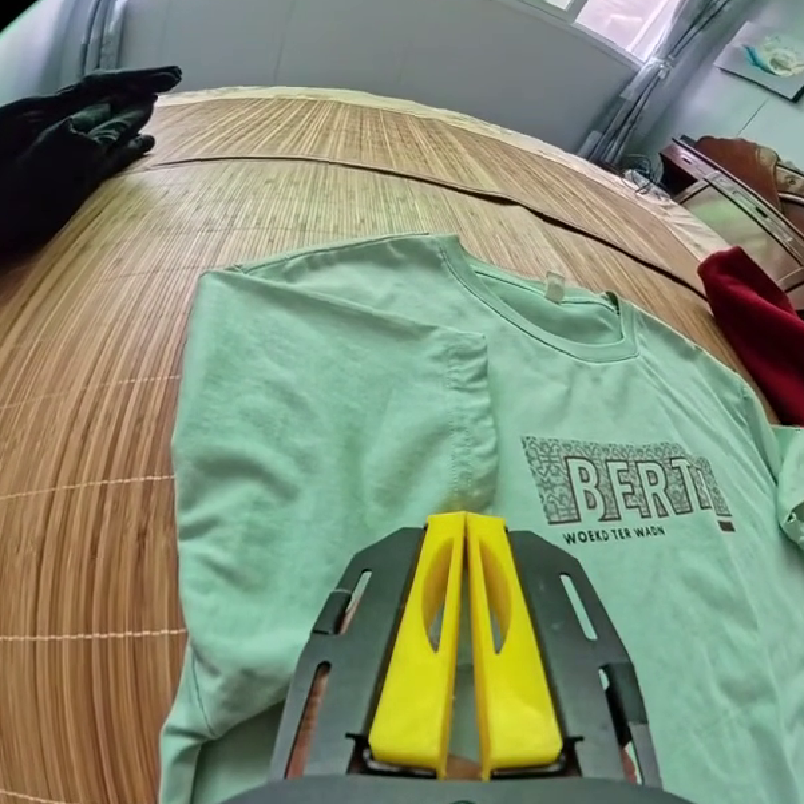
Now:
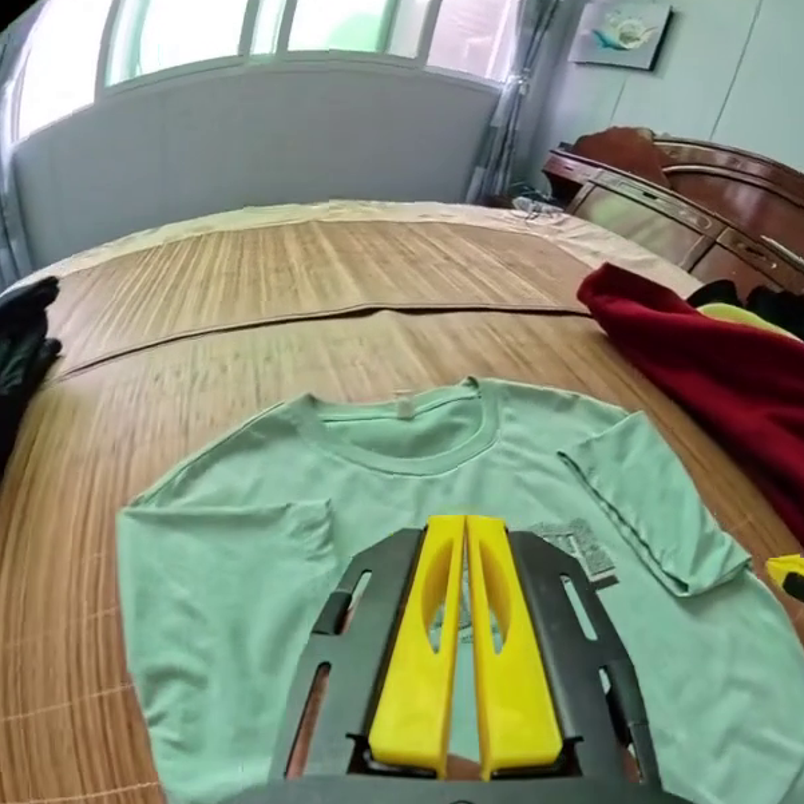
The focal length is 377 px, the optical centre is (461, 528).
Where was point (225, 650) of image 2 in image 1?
[334, 458]
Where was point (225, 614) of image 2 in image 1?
[339, 416]
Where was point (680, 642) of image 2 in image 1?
[773, 609]
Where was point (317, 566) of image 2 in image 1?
[467, 397]
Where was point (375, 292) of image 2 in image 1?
[509, 189]
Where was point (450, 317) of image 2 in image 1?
[581, 238]
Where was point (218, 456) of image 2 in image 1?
[344, 258]
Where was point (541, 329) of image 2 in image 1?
[659, 284]
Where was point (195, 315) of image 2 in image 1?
[316, 148]
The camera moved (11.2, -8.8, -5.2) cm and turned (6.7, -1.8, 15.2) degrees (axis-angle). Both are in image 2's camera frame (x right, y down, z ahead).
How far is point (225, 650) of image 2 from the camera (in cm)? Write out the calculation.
Match in image 1: (334, 458)
Lens distortion: too large to triangulate
Depth ≈ 24.3 cm
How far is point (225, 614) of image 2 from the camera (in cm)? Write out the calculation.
Match in image 1: (339, 416)
Lens distortion: too large to triangulate
Depth ≈ 25.9 cm
